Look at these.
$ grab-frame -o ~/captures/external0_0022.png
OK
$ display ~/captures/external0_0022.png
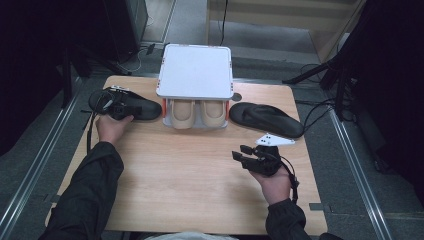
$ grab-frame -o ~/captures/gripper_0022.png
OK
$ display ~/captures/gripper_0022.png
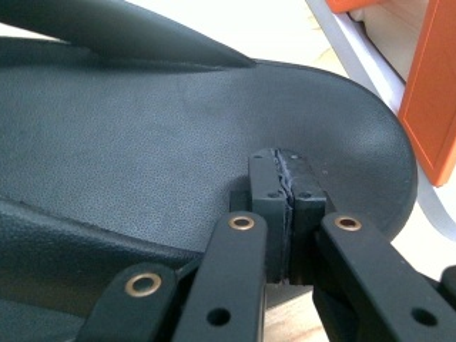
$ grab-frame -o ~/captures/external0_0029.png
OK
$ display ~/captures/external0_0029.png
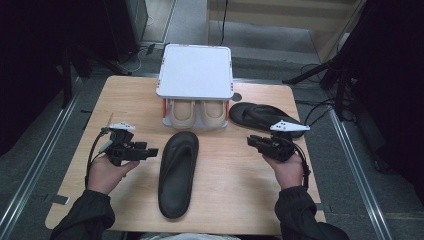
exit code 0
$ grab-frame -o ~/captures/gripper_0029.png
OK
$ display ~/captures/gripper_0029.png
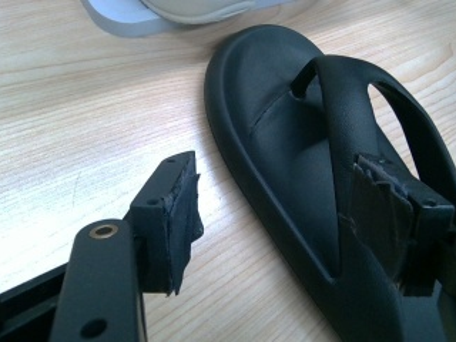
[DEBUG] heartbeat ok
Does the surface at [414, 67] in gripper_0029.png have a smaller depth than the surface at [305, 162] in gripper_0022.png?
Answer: nope
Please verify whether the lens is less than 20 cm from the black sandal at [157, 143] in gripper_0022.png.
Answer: yep
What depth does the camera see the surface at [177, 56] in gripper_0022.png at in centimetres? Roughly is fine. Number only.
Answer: 12
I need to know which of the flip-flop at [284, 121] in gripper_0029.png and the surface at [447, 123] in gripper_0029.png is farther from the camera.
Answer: surface at [447, 123] in gripper_0029.png
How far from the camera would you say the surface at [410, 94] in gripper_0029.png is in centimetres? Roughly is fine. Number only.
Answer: 18
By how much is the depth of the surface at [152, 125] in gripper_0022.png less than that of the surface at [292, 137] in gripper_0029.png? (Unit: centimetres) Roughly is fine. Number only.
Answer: 9
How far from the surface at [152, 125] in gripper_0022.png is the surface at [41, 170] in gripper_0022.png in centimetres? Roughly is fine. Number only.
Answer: 4
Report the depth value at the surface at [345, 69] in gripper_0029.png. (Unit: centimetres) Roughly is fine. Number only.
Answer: 17
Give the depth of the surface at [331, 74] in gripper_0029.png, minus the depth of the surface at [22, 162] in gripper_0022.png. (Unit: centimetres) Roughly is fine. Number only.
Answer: 8
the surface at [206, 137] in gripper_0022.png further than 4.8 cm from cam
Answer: yep
